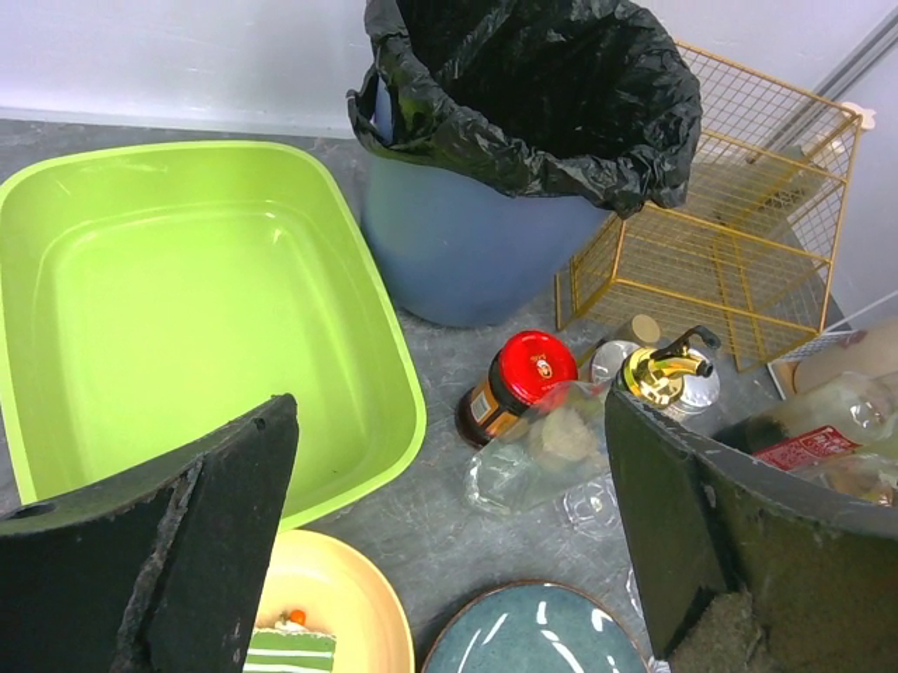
How far apart are the fingertips and the red-lidded jar at (535,361)?
(A) 11.6in
(B) 19.7in
Answer:
A
Is the gold-spout bottle at (653,372) to your left, gripper-wise?
(A) No
(B) Yes
Answer:
A
How far away does the gold-spout bottle at (653,372) sit from the point where this was shot?
(A) 11.6in
(B) 6.2in
Answer:
A
